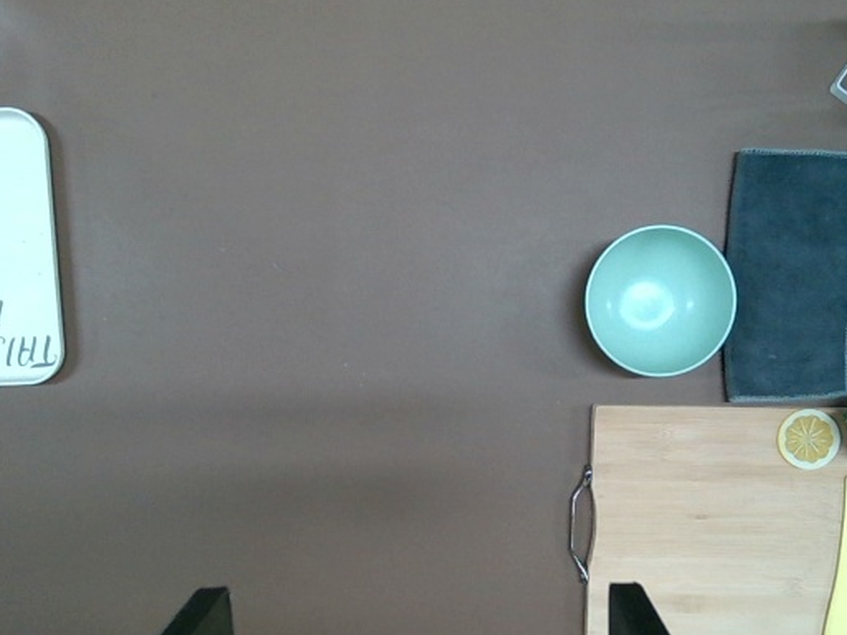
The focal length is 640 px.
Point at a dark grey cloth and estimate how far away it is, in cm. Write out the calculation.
Pixel: (796, 198)
Opposite edges: (784, 399), (797, 150)
Size in the image = √((797 - 784)² + (399 - 150)²) = 249 px
Physical size ≈ 23.4 cm
Distance = focal length × physical size / size in the image = 640 × 23.4 / 249 = 60.1 cm
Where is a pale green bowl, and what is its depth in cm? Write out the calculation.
Pixel: (661, 292)
Opposite edges: (661, 225), (661, 375)
Size in the image = 375 - 225 = 150 px
Physical size ≈ 13.4 cm
Distance = focal length × physical size / size in the image = 640 × 13.4 / 150 = 57.2 cm
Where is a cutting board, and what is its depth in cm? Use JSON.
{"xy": [727, 531], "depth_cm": 61.2}
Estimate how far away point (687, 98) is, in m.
0.593
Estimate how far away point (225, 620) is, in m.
0.143
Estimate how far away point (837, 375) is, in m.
0.609
